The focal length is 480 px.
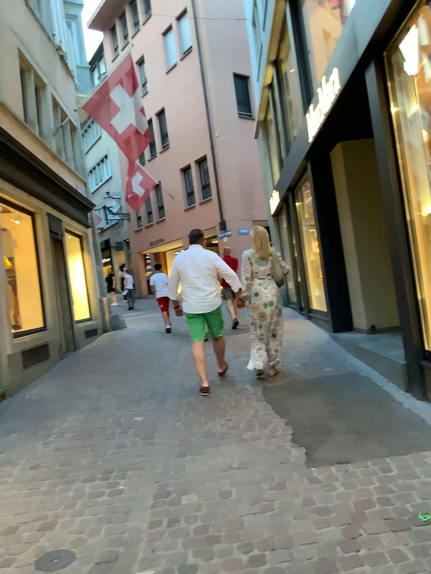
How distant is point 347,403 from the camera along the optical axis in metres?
4.02

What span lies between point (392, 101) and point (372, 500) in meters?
3.05

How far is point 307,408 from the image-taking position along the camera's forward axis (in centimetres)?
407

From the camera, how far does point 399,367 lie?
4152 millimetres

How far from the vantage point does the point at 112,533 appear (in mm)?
2537

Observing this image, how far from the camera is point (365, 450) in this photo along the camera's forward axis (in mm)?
3066

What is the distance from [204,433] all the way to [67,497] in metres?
1.22

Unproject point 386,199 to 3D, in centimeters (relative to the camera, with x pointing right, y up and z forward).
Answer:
(140, 66, 389)

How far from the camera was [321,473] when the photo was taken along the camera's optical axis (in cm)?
285

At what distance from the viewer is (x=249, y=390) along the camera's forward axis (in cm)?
490

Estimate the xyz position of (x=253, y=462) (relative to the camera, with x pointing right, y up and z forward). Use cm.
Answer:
(26, -120, 316)

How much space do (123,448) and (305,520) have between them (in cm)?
178

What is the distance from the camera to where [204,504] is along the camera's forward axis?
270 cm

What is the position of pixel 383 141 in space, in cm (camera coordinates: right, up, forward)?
(140, 116, 395)

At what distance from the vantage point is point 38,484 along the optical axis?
3.22 meters
